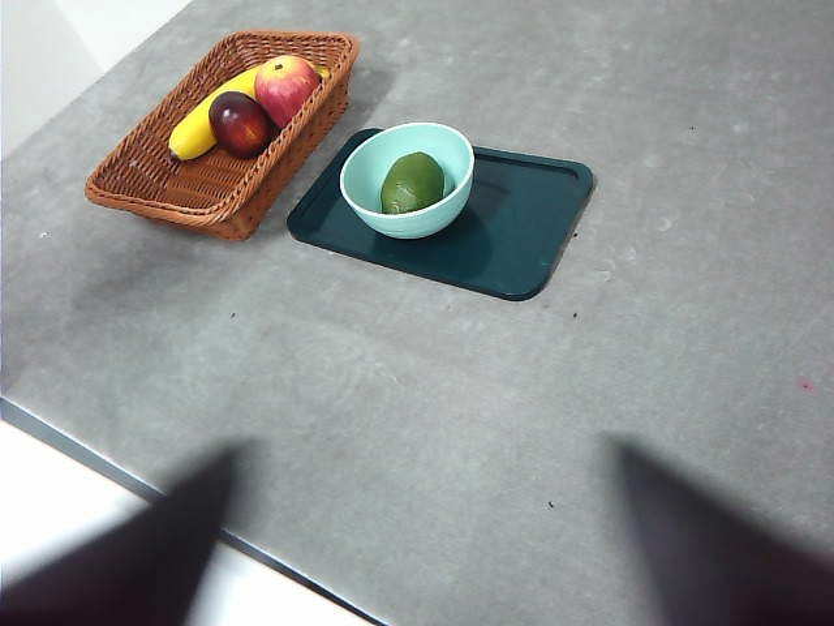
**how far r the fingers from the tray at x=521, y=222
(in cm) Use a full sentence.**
The gap from the gripper tips to the tray at x=521, y=222 is around 42.4 cm.

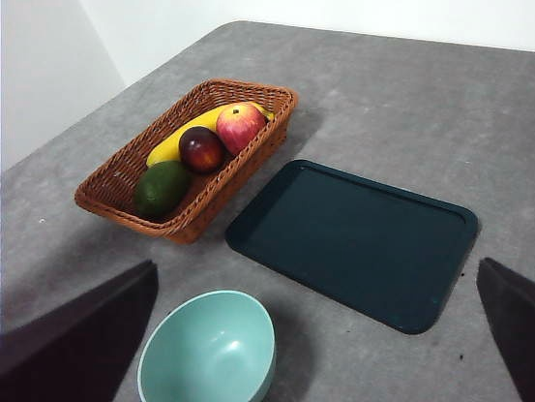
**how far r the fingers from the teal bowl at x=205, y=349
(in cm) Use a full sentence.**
The gap from the gripper tips to the teal bowl is around 34.7 cm.

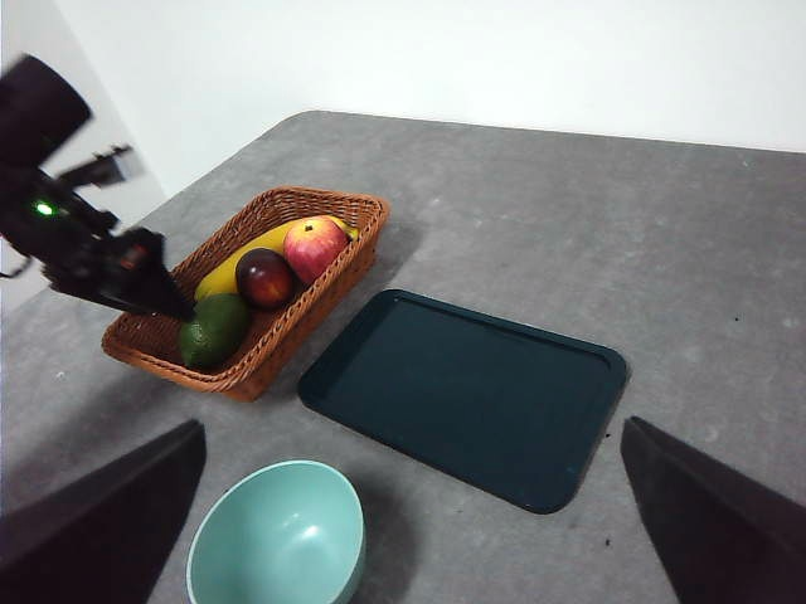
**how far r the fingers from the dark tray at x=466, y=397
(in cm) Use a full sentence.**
The gap from the gripper tips to the dark tray is around 37.3 cm.

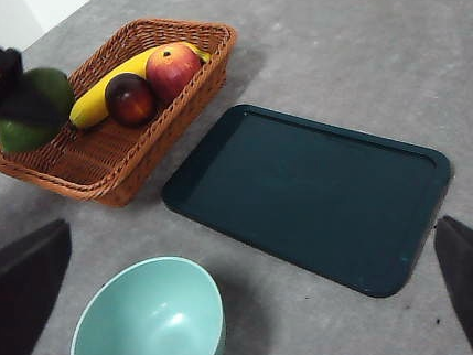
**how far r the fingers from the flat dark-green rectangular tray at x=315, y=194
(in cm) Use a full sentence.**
The gap from the gripper tips to the flat dark-green rectangular tray is around 37.4 cm.

